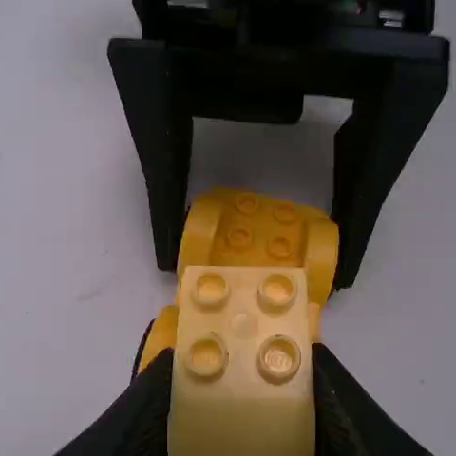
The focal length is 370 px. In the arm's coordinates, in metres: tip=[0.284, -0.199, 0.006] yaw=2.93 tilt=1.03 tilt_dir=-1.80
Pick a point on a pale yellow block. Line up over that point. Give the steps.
Pale yellow block: pixel (243, 328)
Going straight down, the gripper lands at: (243, 366)
Error right in the picture ≈ 0.000 m
Error up in the picture ≈ 0.005 m
Picture right, in the arm's axes = (cos(yaw), sin(yaw)) = (cos(2.93), sin(2.93)) = (-0.978, 0.210)
Picture up, in the arm's axes = (-sin(yaw), cos(yaw)) = (-0.210, -0.978)
Move = error right × picture right + error up × picture up = 0.000 × (-0.978, 0.210) + 0.005 × (-0.210, -0.978) = (-0.001, -0.005) m
New position = tip + move = (0.284, -0.199) + (-0.001, -0.005) = (0.283, -0.204) m
Length of the move = √((-0.001)² + (-0.005)²) = 0.005 m
Already lined up (within 0.02 m)? 0.005 < 0.02, so yes
